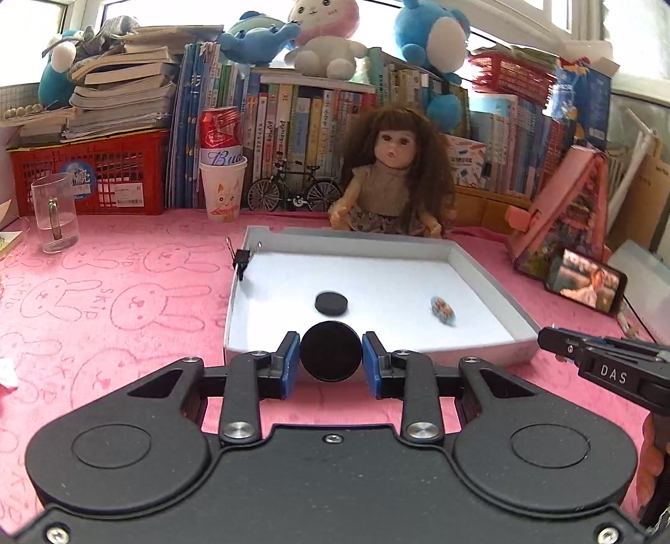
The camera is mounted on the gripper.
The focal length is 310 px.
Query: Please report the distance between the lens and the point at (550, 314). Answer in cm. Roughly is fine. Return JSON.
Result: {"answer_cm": 37}
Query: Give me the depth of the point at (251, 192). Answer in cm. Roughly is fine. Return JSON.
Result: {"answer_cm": 54}
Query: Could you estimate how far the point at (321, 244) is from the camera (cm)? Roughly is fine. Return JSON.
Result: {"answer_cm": 42}
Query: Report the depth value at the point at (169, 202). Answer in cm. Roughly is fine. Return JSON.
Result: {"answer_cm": 50}
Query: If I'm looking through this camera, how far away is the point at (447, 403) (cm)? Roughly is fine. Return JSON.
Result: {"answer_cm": 22}
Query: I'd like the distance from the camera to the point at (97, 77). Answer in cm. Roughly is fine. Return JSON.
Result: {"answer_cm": 33}
